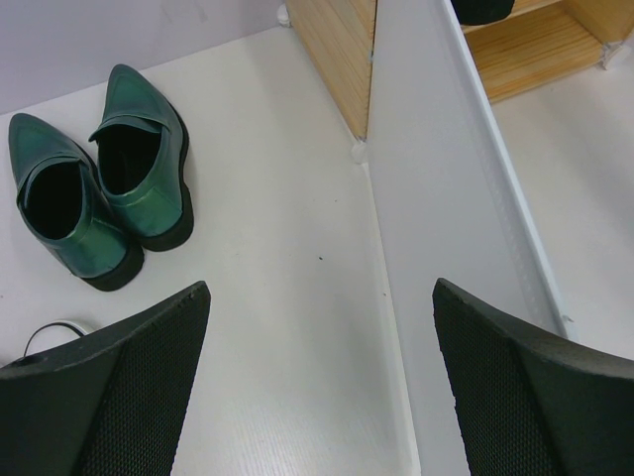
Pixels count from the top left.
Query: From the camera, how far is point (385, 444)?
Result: It's roughly 0.387 m from the lens.
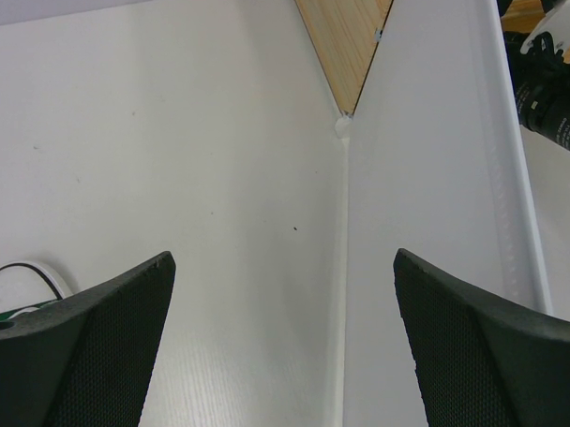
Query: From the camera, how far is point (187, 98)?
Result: It's roughly 0.508 m from the lens.
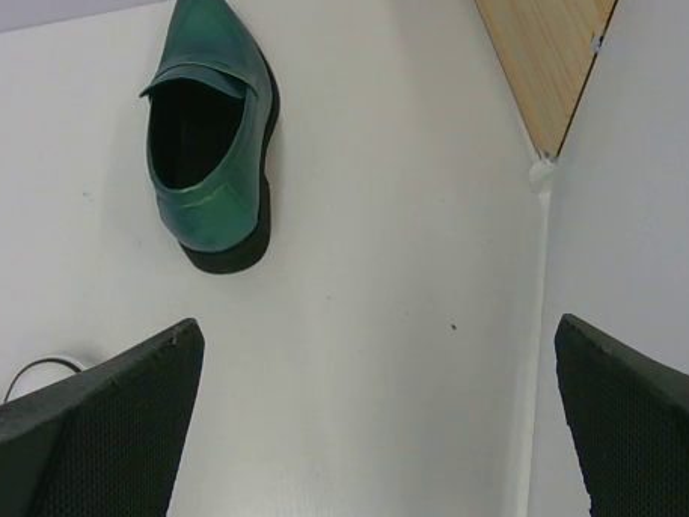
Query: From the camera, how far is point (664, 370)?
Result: It's roughly 0.103 m from the lens.
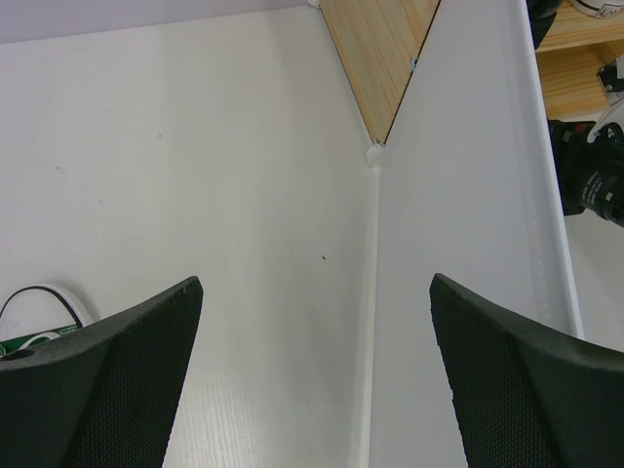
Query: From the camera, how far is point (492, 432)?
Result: It's roughly 0.095 m from the lens.
